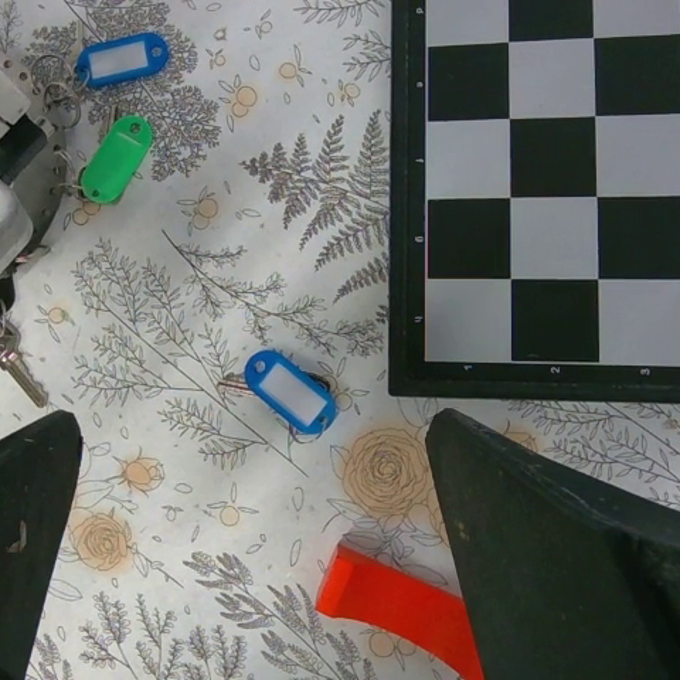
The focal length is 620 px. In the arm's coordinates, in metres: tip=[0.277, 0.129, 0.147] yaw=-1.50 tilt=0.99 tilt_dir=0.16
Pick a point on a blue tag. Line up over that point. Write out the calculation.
Blue tag: pixel (286, 388)
Spot straight below the gripper: (298, 419)
Error right in the picture ≈ -0.006 m
Error up in the picture ≈ 0.014 m
Picture right, in the arm's axes = (cos(yaw), sin(yaw)) = (cos(-1.50), sin(-1.50)) = (0.071, -0.997)
Picture up, in the arm's axes = (-sin(yaw), cos(yaw)) = (0.997, 0.071)
Move = error right · picture right + error up · picture up = -0.006 · (0.071, -0.997) + 0.014 · (0.997, 0.071) = (0.014, 0.007) m
Target = tip + move = (0.277, 0.129) + (0.014, 0.007) = (0.291, 0.136) m
Distance to move = √(0.014² + 0.007²) = 0.016 m
Lined up to begin with (within 0.02 m)? 0.016 < 0.02, so yes
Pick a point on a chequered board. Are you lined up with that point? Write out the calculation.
Chequered board: pixel (628, 142)
Spot straight below the gripper: (298, 419)
Error right in the picture ≈ 0.144 m
Error up in the picture ≈ 0.116 m
Picture right, in the arm's axes = (cos(yaw), sin(yaw)) = (cos(-1.50), sin(-1.50)) = (0.071, -0.997)
Picture up, in the arm's axes = (-sin(yaw), cos(yaw)) = (0.997, 0.071)
Move = error right · picture right + error up · picture up = 0.144 · (0.071, -0.997) + 0.116 · (0.997, 0.071) = (0.126, -0.135) m
Target = tip + move = (0.277, 0.129) + (0.126, -0.135) = (0.403, -0.006) m
Distance to move = √(0.126² + (-0.135)²) = 0.185 m
Lined up (within 0.02 m)? 0.185 ≥ 0.02, so no
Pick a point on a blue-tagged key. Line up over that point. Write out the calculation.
Blue-tagged key: pixel (119, 60)
Spot straight below the gripper: (298, 419)
Error right in the picture ≈ -0.089 m
Error up in the picture ≈ 0.184 m
Picture right, in the arm's axes = (cos(yaw), sin(yaw)) = (cos(-1.50), sin(-1.50)) = (0.071, -0.997)
Picture up, in the arm's axes = (-sin(yaw), cos(yaw)) = (0.997, 0.071)
Move = error right · picture right + error up · picture up = -0.089 · (0.071, -0.997) + 0.184 · (0.997, 0.071) = (0.177, 0.102) m
Target = tip + move = (0.277, 0.129) + (0.177, 0.102) = (0.454, 0.231) m
Distance to move = √(0.177² + 0.102²) = 0.204 m
Lined up to begin with (within 0.02 m)? 0.204 ≥ 0.02, so no
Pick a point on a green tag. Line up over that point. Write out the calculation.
Green tag: pixel (106, 176)
Spot straight below the gripper: (298, 419)
Error right in the picture ≈ -0.095 m
Error up in the picture ≈ 0.122 m
Picture right, in the arm's axes = (cos(yaw), sin(yaw)) = (cos(-1.50), sin(-1.50)) = (0.071, -0.997)
Picture up, in the arm's axes = (-sin(yaw), cos(yaw)) = (0.997, 0.071)
Move = error right · picture right + error up · picture up = -0.095 · (0.071, -0.997) + 0.122 · (0.997, 0.071) = (0.115, 0.103) m
Target = tip + move = (0.277, 0.129) + (0.115, 0.103) = (0.392, 0.232) m
Distance to move = √(0.115² + 0.103²) = 0.154 m
Lined up to begin with (within 0.02 m)? 0.154 ≥ 0.02, so no
